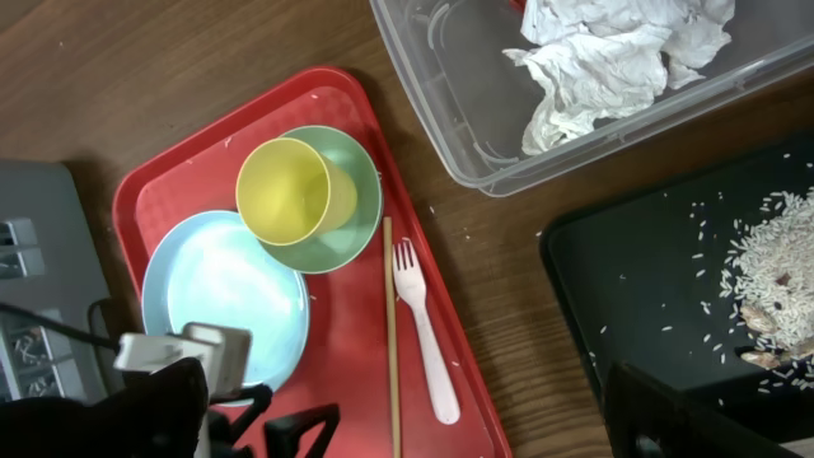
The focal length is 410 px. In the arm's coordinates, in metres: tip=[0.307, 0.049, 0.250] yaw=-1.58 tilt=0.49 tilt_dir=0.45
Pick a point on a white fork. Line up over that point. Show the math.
White fork: pixel (411, 286)
Spot straight below the gripper: (476, 272)
Error right in the picture ≈ -0.054 m
Error up in the picture ≈ -0.013 m
Picture right, in the arm's axes = (cos(yaw), sin(yaw)) = (cos(-1.58), sin(-1.58)) = (-0.009, -1.000)
Picture up, in the arm's axes = (-sin(yaw), cos(yaw)) = (1.000, -0.009)
Move = error right · picture right + error up · picture up = -0.054 · (-0.009, -1.000) + (-0.013) · (1.000, -0.009) = (-0.013, 0.054) m
Target = tip + move = (0.307, 0.049) + (-0.013, 0.054) = (0.294, 0.103) m
Distance to move = √((-0.013)² + 0.054²) = 0.056 m
Already lined up (within 0.02 m)? 0.056 ≥ 0.02, so no
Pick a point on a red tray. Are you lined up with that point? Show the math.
Red tray: pixel (179, 186)
Spot straight below the gripper: (476, 272)
Error right in the picture ≈ -0.299 m
Error up in the picture ≈ 0.078 m
Picture right, in the arm's axes = (cos(yaw), sin(yaw)) = (cos(-1.58), sin(-1.58)) = (-0.009, -1.000)
Picture up, in the arm's axes = (-sin(yaw), cos(yaw)) = (1.000, -0.009)
Move = error right · picture right + error up · picture up = -0.299 · (-0.009, -1.000) + 0.078 · (1.000, -0.009) = (0.081, 0.298) m
Target = tip + move = (0.307, 0.049) + (0.081, 0.298) = (0.388, 0.347) m
Distance to move = √(0.081² + 0.298²) = 0.309 m
Lined up (within 0.02 m)? 0.309 ≥ 0.02, so no
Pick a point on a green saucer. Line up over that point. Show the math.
Green saucer: pixel (328, 249)
Spot straight below the gripper: (476, 272)
Error right in the picture ≈ -0.117 m
Error up in the picture ≈ 0.018 m
Picture right, in the arm's axes = (cos(yaw), sin(yaw)) = (cos(-1.58), sin(-1.58)) = (-0.009, -1.000)
Picture up, in the arm's axes = (-sin(yaw), cos(yaw)) = (1.000, -0.009)
Move = error right · picture right + error up · picture up = -0.117 · (-0.009, -1.000) + 0.018 · (1.000, -0.009) = (0.019, 0.117) m
Target = tip + move = (0.307, 0.049) + (0.019, 0.117) = (0.326, 0.166) m
Distance to move = √(0.019² + 0.117²) = 0.119 m
Already lined up (within 0.02 m)? 0.119 ≥ 0.02, so no
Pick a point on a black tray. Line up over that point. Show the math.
Black tray: pixel (620, 247)
Spot straight below the gripper: (476, 272)
Error right in the picture ≈ 0.111 m
Error up in the picture ≈ 0.022 m
Picture right, in the arm's axes = (cos(yaw), sin(yaw)) = (cos(-1.58), sin(-1.58)) = (-0.009, -1.000)
Picture up, in the arm's axes = (-sin(yaw), cos(yaw)) = (1.000, -0.009)
Move = error right · picture right + error up · picture up = 0.111 · (-0.009, -1.000) + 0.022 · (1.000, -0.009) = (0.021, -0.111) m
Target = tip + move = (0.307, 0.049) + (0.021, -0.111) = (0.328, -0.062) m
Distance to move = √(0.021² + (-0.111)²) = 0.113 m
Already lined up (within 0.02 m)? 0.113 ≥ 0.02, so no
